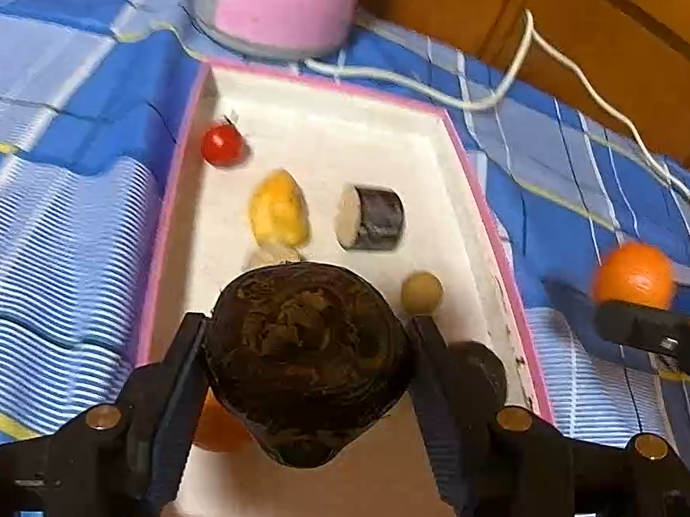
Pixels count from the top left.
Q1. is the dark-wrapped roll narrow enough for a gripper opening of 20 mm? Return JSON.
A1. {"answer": false}

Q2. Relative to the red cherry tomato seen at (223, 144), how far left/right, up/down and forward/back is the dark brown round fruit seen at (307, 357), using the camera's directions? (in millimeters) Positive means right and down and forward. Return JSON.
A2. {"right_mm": 49, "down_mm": 65, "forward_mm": -181}

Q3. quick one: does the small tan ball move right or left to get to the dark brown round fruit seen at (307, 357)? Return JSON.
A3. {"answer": "left"}

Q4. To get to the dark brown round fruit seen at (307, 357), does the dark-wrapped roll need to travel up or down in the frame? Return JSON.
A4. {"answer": "down"}

